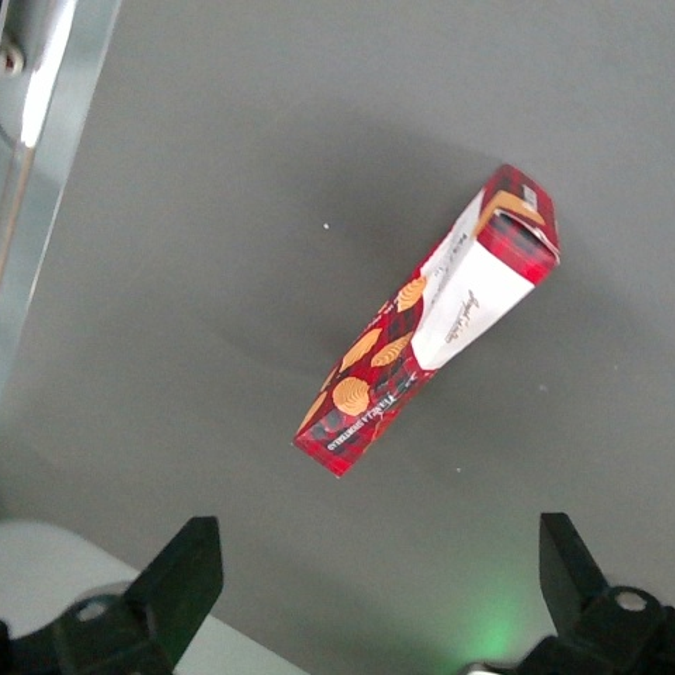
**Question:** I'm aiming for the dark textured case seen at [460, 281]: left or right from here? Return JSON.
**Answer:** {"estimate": null}

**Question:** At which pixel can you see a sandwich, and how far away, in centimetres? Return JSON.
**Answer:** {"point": null, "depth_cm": null}

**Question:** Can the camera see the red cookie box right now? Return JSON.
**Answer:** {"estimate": true}

